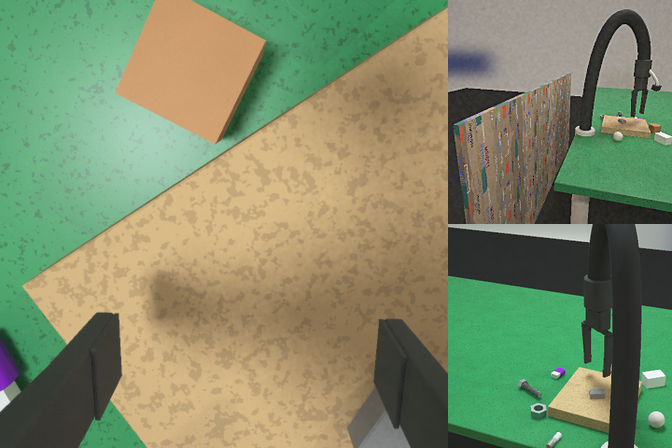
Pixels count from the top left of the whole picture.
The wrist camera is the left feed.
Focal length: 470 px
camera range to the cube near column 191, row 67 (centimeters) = 15.7
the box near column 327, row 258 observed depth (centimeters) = 17.6
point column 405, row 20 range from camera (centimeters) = 18.5
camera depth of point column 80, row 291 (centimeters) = 18.4
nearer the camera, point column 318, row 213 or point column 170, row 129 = point column 318, row 213
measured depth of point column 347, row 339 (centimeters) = 18.3
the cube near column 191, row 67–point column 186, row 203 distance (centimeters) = 4.8
